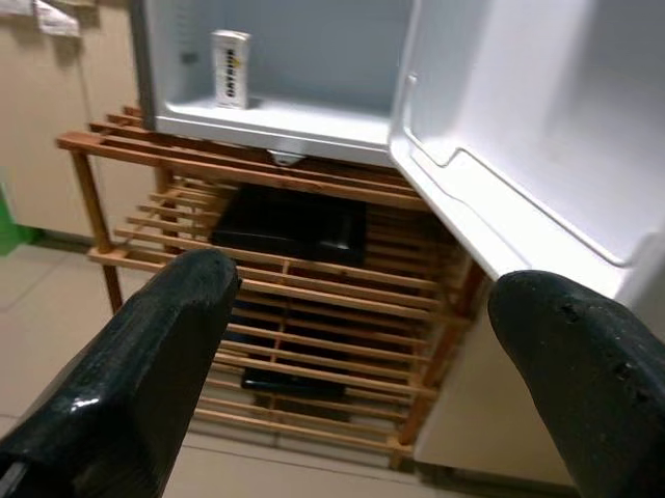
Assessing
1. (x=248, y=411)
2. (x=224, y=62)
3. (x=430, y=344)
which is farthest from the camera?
(x=248, y=411)

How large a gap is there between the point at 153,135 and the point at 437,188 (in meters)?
0.413

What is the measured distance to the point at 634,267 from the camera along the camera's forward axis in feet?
0.607

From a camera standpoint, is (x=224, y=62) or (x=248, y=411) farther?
(x=248, y=411)

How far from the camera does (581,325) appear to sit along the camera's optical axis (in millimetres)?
71

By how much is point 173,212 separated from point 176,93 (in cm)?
25.6

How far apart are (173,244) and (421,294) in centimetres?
40.3

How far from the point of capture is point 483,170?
36.1 centimetres

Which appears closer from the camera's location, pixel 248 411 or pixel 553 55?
pixel 553 55

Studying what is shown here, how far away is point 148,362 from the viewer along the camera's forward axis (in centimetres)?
6.0

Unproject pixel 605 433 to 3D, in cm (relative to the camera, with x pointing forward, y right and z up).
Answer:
(6.6, 4.3, -3.0)

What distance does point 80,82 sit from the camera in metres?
0.952

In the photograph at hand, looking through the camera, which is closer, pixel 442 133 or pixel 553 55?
pixel 553 55

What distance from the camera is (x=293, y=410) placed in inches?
35.08

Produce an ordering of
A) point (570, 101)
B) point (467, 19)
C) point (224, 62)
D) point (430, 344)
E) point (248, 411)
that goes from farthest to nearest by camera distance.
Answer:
point (248, 411) > point (430, 344) > point (224, 62) > point (467, 19) > point (570, 101)

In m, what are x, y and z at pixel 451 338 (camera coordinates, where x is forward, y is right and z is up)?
(0.632, 0.181, -0.143)

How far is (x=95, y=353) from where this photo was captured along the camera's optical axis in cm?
6.0

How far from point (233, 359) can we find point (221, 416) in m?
0.183

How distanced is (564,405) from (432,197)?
0.939 feet

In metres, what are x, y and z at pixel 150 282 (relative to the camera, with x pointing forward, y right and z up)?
(0.077, -0.033, -0.007)

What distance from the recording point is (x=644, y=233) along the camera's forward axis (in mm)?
213

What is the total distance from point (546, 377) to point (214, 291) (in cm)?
6.8

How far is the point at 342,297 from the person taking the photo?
0.616 meters
